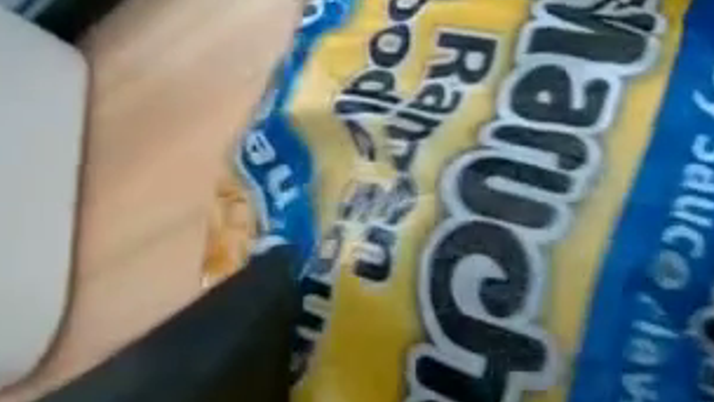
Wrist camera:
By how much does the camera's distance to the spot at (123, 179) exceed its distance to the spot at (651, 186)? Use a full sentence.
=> From the camera, the spot at (123, 179) is more distant than the spot at (651, 186) by 7.2 inches.
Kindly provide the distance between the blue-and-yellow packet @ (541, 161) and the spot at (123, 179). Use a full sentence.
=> From the blue-and-yellow packet @ (541, 161) to the spot at (123, 179) it is 8.0 inches.
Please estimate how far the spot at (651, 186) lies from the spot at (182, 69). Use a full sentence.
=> Between the spot at (651, 186) and the spot at (182, 69), the distance is 8.0 inches.
